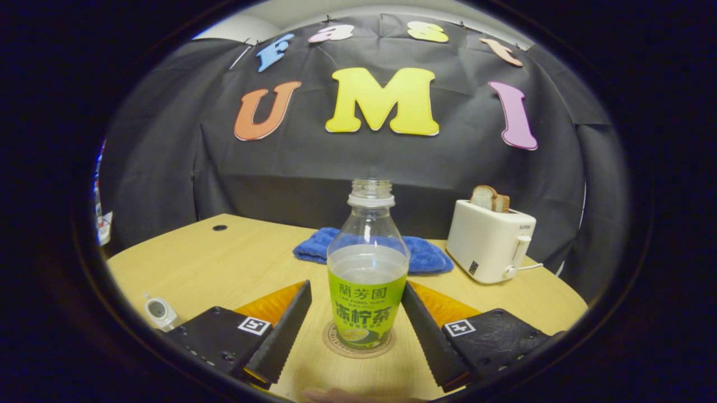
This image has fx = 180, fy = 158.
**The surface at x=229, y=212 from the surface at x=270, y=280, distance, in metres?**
The vector from the surface at x=229, y=212 to the surface at x=270, y=280 has a length of 0.600 m.

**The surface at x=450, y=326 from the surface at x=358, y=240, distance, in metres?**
The vector from the surface at x=450, y=326 to the surface at x=358, y=240 has a length of 0.087 m.

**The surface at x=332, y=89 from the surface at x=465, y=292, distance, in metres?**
The vector from the surface at x=332, y=89 to the surface at x=465, y=292 has a length of 0.767 m.

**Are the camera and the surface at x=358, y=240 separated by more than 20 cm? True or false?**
False

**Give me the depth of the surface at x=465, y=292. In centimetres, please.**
The camera is separated from the surface at x=465, y=292 by 25.7 cm.

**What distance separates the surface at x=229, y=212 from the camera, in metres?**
In this image, the depth of the surface at x=229, y=212 is roughly 0.666 m.

